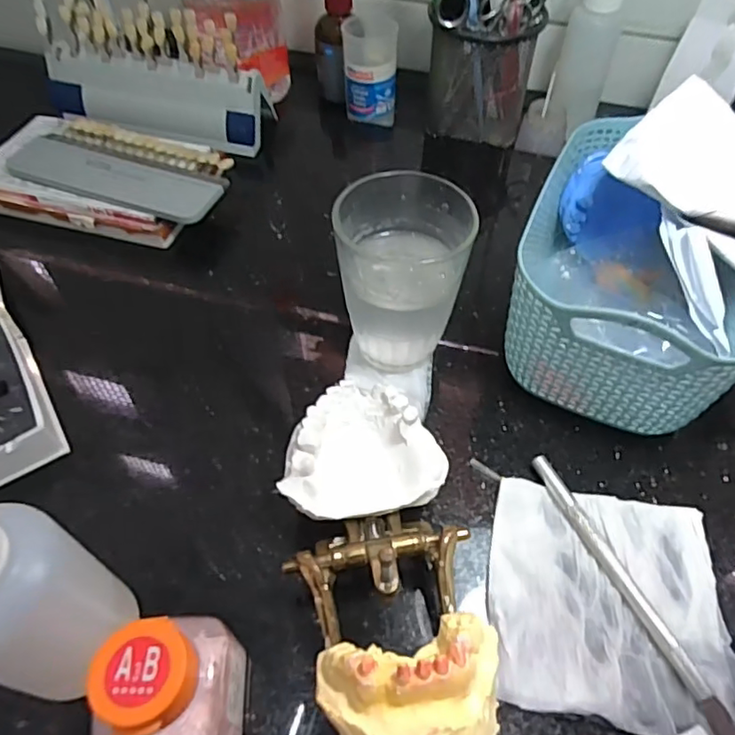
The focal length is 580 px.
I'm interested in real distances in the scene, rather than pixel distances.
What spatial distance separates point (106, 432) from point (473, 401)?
0.643 ft

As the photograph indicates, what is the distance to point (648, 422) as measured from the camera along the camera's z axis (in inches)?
11.25

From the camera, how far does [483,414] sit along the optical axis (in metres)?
0.316

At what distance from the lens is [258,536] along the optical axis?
278 mm

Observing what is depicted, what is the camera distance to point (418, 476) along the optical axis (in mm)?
260

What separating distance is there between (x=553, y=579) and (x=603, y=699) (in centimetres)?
4.8

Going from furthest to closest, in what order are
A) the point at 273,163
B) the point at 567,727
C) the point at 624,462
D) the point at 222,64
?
the point at 273,163, the point at 222,64, the point at 624,462, the point at 567,727

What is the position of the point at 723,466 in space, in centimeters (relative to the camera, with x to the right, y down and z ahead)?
(18.4, 5.1, 29.6)

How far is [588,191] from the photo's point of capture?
346 millimetres

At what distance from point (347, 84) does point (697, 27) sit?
263 mm

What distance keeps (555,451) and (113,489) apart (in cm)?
22.3

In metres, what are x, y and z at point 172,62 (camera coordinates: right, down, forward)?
(-0.145, -0.228, 0.431)

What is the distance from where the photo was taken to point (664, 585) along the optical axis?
0.262 m

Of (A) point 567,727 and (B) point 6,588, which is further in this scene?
(A) point 567,727

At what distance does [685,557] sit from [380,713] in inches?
6.76

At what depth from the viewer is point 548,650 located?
0.246 m

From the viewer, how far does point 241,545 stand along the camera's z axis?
275 millimetres

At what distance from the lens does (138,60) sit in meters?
0.436

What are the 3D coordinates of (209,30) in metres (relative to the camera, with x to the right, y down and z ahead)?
(-0.112, -0.240, 0.408)

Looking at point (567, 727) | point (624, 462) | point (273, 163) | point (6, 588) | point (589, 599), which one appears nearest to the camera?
point (6, 588)

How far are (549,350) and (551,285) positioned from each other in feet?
0.271

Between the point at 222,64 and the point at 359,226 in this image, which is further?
the point at 222,64
